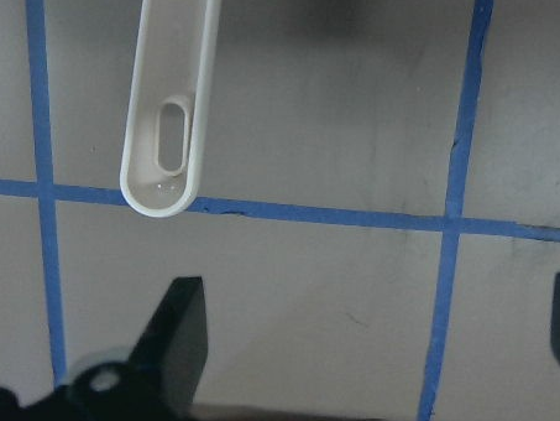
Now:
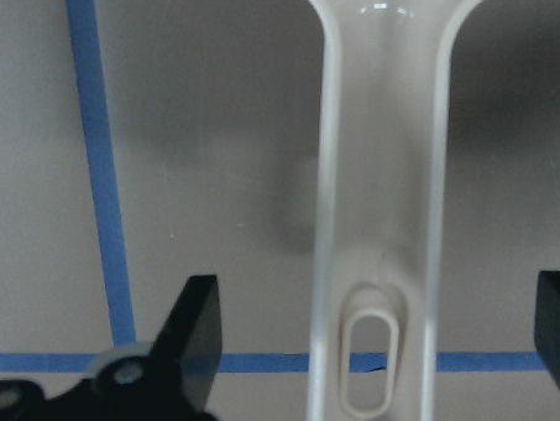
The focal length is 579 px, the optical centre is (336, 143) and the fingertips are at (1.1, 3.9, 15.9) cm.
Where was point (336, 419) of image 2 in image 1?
[148, 171]
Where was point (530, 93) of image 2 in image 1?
[333, 12]
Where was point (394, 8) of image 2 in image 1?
out of view
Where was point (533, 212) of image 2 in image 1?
[339, 99]
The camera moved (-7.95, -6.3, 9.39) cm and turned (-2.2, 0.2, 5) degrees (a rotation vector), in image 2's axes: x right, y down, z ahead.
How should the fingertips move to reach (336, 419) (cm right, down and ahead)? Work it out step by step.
Match in image 1: (148, 171)
Lens distortion: small
Without the rotation = (148, 171) rotated by (2.2, -0.2, -5) degrees = (148, 165)
Disparity in y = 165 - 419 = -254 px
Pixels from centre = 165 - 143 = 22 px
Depth = (focal length * move down - pixels from centre * move ahead) / disparity = (579 * (-6.3) - 22 * 9.39) / (-254) = (-3647.7 - 206.58) / (-254) = -3854.28 / (-254) = 15.2 cm
Right of the camera = (x - centre x) * depth / focal length = (336 - 336) * 15.2 / 579 = 0.0 cm
Down from the camera = (y - centre y) * depth / focal length = (419 - 143) * 15.2 / 579 = 7.2 cm
From the fingertips = (right, down, depth) - fingertips = (0.0, 7.2, 15.2) - (1.1, 3.9, 15.9) = (-1.1, 3.3, -0.7) cm
Would the fingertips close on that exact spot? no
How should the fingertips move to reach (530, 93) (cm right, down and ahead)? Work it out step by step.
Match in image 1: (333, 12)
Lens distortion: small
Without the rotation = (333, 12) rotated by (2.2, -0.2, -5) degrees = (318, -11)
Disparity in x = 318 - 530 = -212 px
Pixels from centre = 318 - 336 = -18 px
Depth = (focal length * move right - pixels from centre * move ahead) / disparity = (579 * (-7.95) - (-18) * 9.39) / (-212) = (-4603.05 - (-169.02)) / (-212) = -4434.03 / (-212) = 20.9 cm
Right of the camera = (x - centre x) * depth / focal length = (530 - 336) * 20.9 / 579 = 7.0 cm
Down from the camera = (y - centre y) * depth / focal length = (93 - 143) * 20.9 / 579 = -1.8 cm
From the fingertips = (right, down, depth) - fingertips = (7.0, -1.8, 20.9) - (1.1, 3.9, 15.9) = (5.9, -5.7, 5.0) cm
Would the fingertips close on that exact spot? no
